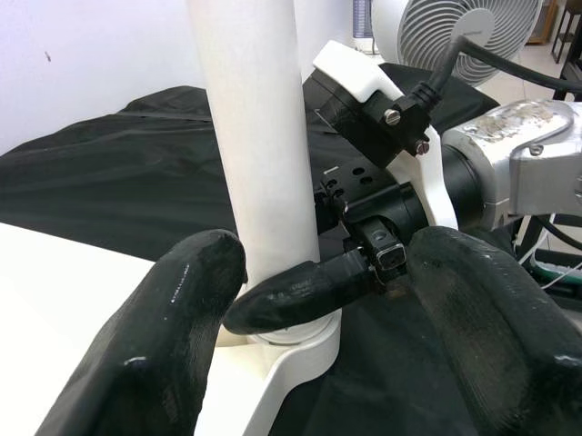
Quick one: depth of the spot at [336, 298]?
16.0 cm.

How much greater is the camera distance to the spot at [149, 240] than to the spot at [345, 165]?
12.1 cm.

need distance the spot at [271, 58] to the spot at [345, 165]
8.1 cm.

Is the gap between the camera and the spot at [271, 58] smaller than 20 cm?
Yes.

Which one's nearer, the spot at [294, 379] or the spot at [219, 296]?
The spot at [219, 296].

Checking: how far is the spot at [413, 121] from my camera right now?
14.1 cm.

